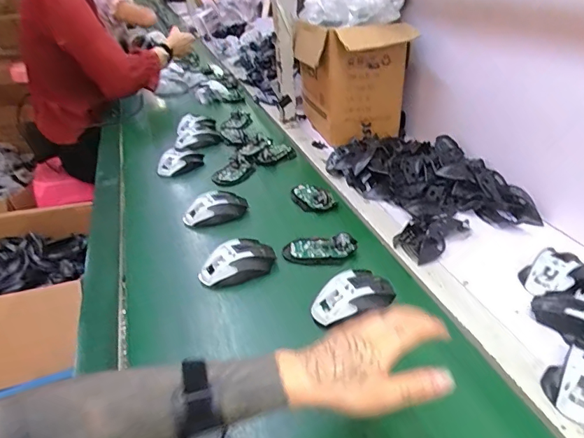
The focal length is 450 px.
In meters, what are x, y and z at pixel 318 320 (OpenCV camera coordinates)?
(0.035, 0.131, 0.578)

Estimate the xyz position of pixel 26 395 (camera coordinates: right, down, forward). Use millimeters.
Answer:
(-196, 132, 342)

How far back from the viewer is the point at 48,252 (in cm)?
113.9

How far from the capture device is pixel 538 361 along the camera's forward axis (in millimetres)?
507

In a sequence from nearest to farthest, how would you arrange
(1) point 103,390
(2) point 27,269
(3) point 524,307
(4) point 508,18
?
(1) point 103,390 → (3) point 524,307 → (4) point 508,18 → (2) point 27,269

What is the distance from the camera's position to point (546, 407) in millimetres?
446

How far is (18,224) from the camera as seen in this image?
1.157m

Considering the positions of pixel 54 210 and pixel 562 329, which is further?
pixel 54 210

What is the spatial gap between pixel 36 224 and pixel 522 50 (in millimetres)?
1202

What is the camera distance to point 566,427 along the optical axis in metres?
0.425

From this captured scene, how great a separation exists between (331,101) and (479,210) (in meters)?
0.453

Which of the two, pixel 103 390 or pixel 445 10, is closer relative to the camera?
pixel 103 390

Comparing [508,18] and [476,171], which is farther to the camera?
[508,18]

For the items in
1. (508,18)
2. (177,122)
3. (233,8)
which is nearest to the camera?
(508,18)

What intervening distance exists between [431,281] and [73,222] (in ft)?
2.962

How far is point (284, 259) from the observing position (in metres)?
0.706

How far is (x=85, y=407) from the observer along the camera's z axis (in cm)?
33.4

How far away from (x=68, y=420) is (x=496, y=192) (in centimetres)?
75.5

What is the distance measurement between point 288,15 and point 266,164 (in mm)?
384

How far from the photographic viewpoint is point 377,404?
376 millimetres

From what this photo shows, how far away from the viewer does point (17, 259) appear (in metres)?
1.122

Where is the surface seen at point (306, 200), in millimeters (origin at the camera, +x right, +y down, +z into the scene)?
(30, -34, 880)

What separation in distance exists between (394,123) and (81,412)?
0.959m
